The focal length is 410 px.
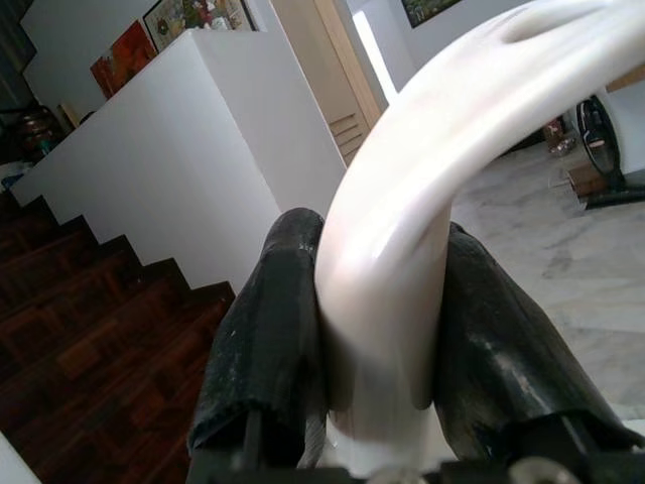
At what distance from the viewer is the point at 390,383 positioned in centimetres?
6.6

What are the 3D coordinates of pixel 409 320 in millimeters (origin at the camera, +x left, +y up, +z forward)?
(-13, -13, 60)

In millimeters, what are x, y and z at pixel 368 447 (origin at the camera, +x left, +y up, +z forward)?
(-8, -38, 73)

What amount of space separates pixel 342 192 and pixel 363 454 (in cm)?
4.8

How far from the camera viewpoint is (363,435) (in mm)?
71

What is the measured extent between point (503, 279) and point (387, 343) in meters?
0.025

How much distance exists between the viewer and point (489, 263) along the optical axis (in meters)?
0.072

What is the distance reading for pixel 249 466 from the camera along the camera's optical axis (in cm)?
6.1

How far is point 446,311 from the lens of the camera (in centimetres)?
6.7

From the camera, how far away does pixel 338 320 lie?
0.061m

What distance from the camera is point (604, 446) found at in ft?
0.222

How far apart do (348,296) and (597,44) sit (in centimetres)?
5.2

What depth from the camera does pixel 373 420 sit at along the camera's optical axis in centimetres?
7.0

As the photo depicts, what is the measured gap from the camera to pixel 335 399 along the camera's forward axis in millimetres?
67

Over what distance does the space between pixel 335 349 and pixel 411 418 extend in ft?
0.073

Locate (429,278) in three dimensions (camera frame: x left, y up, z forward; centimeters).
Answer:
(-1.5, -0.6, 5.8)

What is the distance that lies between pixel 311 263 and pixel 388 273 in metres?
0.016
